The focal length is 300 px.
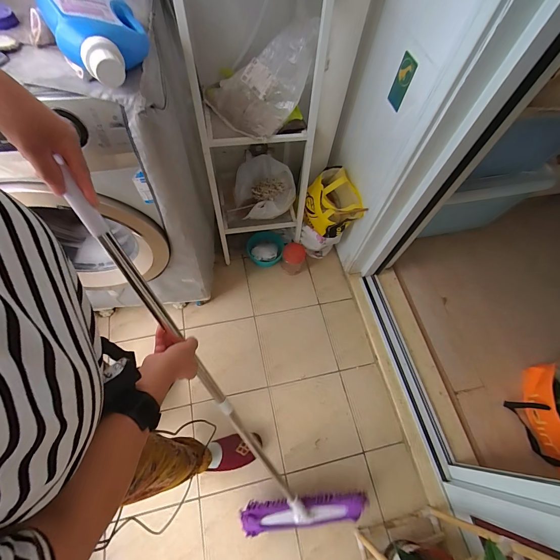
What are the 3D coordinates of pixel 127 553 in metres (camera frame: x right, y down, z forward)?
(-0.478, 0.857, 0.936)

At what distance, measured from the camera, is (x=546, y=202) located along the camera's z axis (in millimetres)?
1642

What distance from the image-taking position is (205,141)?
87.7 centimetres

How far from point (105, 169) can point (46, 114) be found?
25.8 centimetres

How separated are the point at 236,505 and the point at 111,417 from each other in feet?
2.93

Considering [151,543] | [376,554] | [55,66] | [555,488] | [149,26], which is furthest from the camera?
[151,543]

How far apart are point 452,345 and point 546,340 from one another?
0.41m

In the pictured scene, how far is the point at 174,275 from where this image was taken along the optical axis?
3.288ft

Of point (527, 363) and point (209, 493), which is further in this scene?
point (527, 363)

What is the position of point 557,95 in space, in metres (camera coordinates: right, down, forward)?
(0.725, -0.481, 0.778)

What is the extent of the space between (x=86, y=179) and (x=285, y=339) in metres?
1.00

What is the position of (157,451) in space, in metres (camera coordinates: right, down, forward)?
(-0.252, 0.354, 0.617)

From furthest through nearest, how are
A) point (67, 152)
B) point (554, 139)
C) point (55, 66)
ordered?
point (554, 139)
point (55, 66)
point (67, 152)

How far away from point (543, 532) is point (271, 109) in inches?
50.87

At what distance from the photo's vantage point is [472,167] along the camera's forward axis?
87.8 centimetres

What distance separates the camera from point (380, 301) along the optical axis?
53.66 inches

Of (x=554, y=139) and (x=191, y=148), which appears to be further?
(x=554, y=139)

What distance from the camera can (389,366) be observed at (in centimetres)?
125.1

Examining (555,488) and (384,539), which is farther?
(384,539)

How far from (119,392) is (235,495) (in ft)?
2.88

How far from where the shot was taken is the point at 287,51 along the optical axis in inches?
31.29

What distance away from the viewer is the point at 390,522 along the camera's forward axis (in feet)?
3.26

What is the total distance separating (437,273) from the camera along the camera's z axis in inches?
57.21
